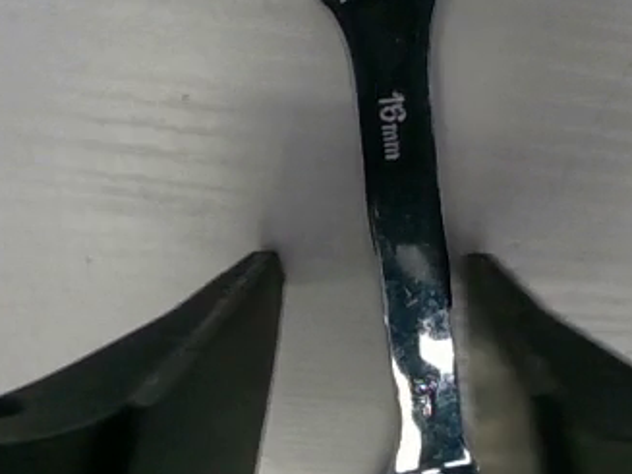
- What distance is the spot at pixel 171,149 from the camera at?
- About 5.5 inches
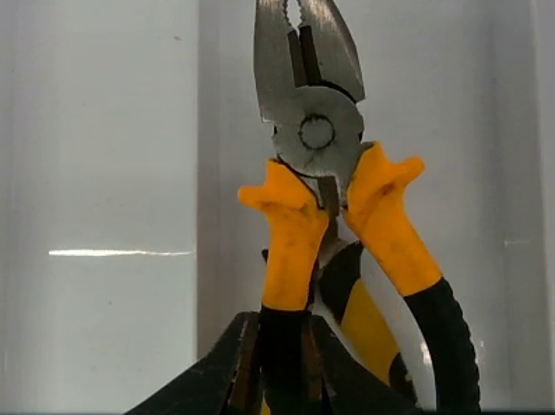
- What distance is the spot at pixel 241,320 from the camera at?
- About 5.3 inches
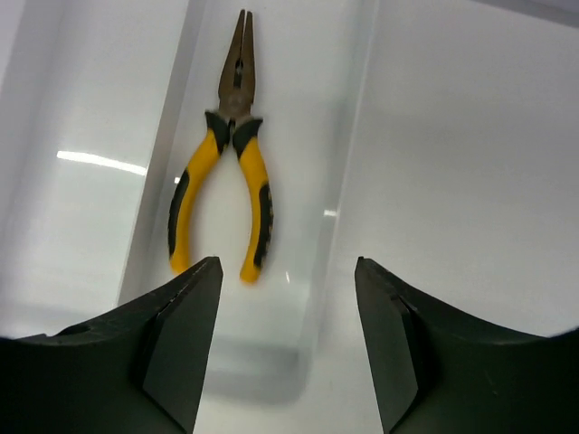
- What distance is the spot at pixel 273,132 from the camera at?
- About 8.9 inches
